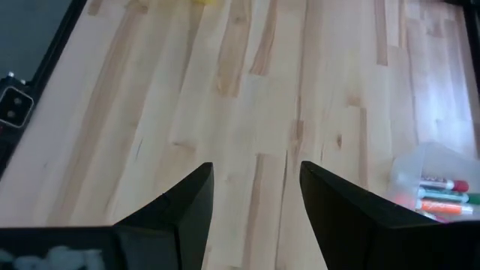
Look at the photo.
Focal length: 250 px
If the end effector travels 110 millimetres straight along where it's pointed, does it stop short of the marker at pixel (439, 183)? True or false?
true
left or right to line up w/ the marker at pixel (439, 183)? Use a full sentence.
Relative to my fingers, the marker at pixel (439, 183) is on my right.
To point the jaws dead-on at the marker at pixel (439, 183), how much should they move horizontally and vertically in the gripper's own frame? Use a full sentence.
In the end effector's frame, pointing the fingers straight at the marker at pixel (439, 183) calls for a shift of 298 millimetres right and 147 millimetres down.
